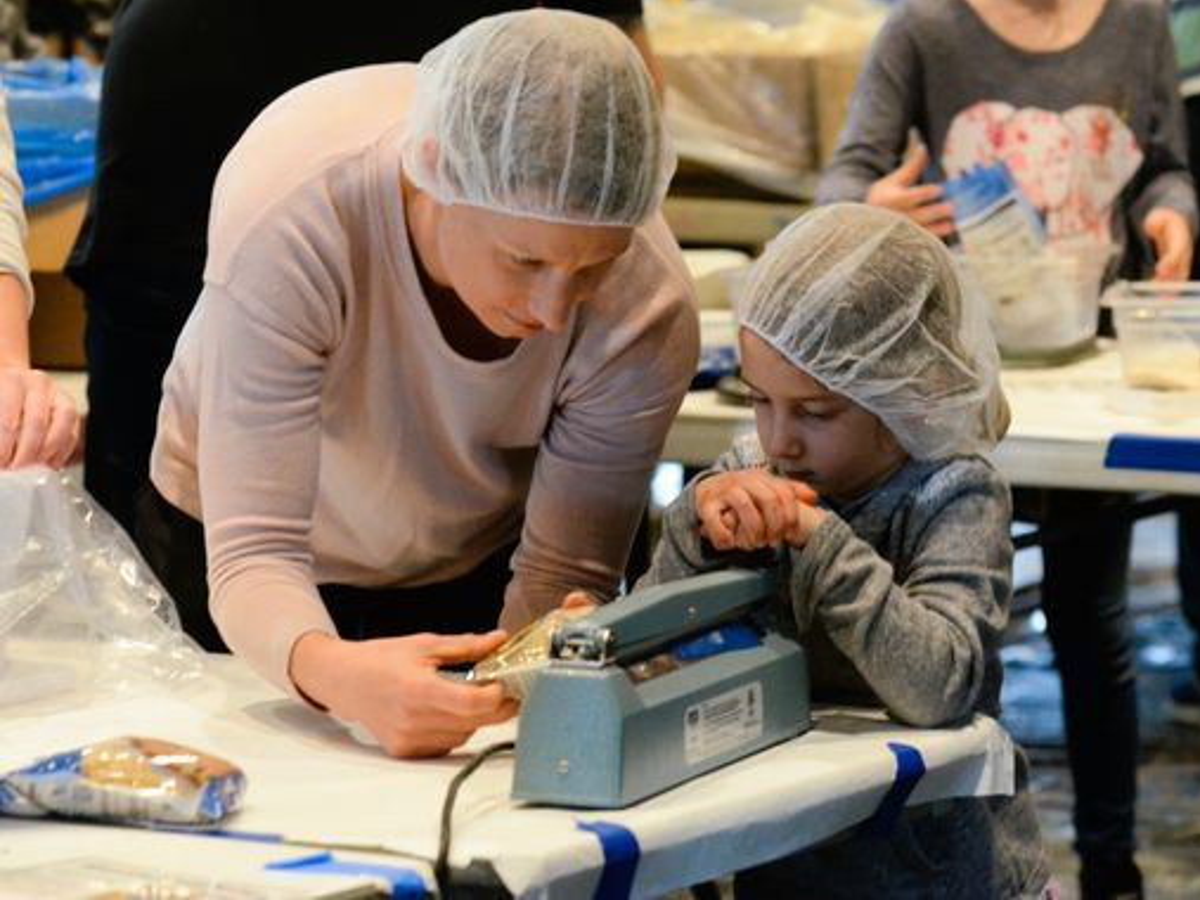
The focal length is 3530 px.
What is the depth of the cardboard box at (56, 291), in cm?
482.2
